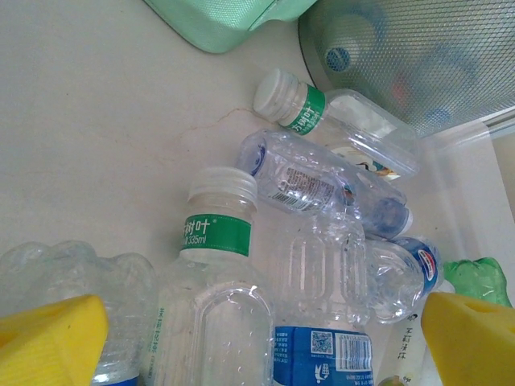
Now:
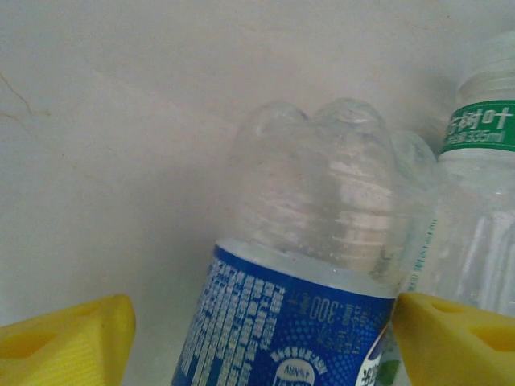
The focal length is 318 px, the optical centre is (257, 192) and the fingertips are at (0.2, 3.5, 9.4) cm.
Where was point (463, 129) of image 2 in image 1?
[187, 235]
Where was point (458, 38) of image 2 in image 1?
[197, 164]
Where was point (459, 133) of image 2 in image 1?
[185, 237]
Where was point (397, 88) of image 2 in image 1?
[151, 204]
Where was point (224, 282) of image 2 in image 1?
out of view
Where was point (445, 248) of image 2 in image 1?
[168, 330]
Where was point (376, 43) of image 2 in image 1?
[133, 174]
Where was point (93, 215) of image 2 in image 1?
out of view
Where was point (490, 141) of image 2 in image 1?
[199, 243]
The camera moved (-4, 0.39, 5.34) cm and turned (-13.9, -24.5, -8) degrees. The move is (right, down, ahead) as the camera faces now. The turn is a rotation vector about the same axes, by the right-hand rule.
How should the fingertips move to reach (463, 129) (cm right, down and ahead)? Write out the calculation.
In image 1: (187, 235)
Lens distortion: small
Corrected for the turn = (187, 235) rotated by (13.9, 24.5, 8) degrees = (326, 156)
Shift in x = 326 - 463 = -137 px
Pixels from centre = 326 - 257 = 69 px
Depth = (focal length * move right - pixels from centre * move ahead) / shift = (318 * (-4) - 69 * 5.34) / (-137) = (-1272 - 368.46) / (-137) = -1640.46 / (-137) = 12.0 cm
Right of the camera = (x - centre x) * depth / focal length = (463 - 257) * 12.0 / 318 = 7.8 cm
Down from the camera = (y - centre y) * depth / focal length = (129 - 192) * 12.0 / 318 = -2.4 cm
From the fingertips = (right, down, depth) - fingertips = (7.8, -2.4, 12.0) - (0.2, 3.5, 9.4) = (7.6, -5.9, 2.6) cm
Is that point where the fingertips would close? no
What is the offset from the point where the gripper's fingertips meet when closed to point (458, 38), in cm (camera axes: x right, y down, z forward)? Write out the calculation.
In image 1: (197, 164)
Lens distortion: small
Corrected for the turn = (197, 164) rotated by (13.9, 24.5, 8) degrees = (347, 82)
Shift in x = 347 - 458 = -111 px
Pixels from centre = 347 - 257 = 90 px
Depth = (focal length * move right - pixels from centre * move ahead) / shift = (318 * (-4) - 90 * 5.34) / (-111) = (-1272 - 480.6) / (-111) = -1752.6 / (-111) = 15.8 cm
Right of the camera: about 10.1 cm
Down from the camera: about -7.8 cm
From the fingertips = (right, down, depth) - fingertips = (10.1, -7.8, 15.8) - (0.2, 3.5, 9.4) = (9.9, -11.3, 6.4) cm
Is that point where the fingertips would close? no
